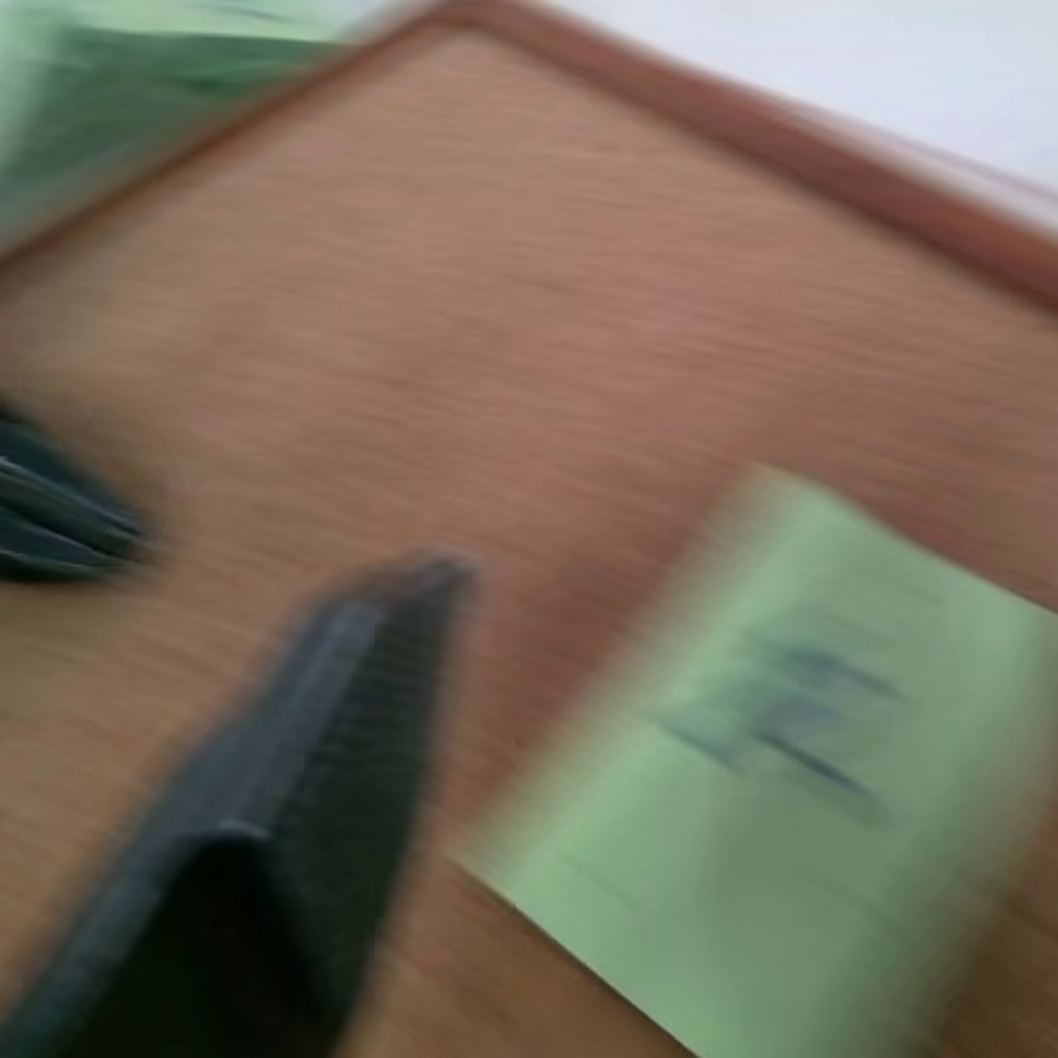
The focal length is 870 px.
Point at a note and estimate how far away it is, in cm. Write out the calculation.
Pixel: (812, 772)
Endpoints: (602, 686), (990, 896)
Size in pixels = sqrt((990 - 602)^2 + (896 - 686)^2) = 441 px
Physical size ≈ 6.0 cm
Distance from the camera = focal length * physical size / size in pixels = 870 * 6.0 / 441 = 11.8 cm
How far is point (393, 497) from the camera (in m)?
0.160
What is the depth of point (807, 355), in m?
0.163
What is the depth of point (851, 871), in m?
0.112
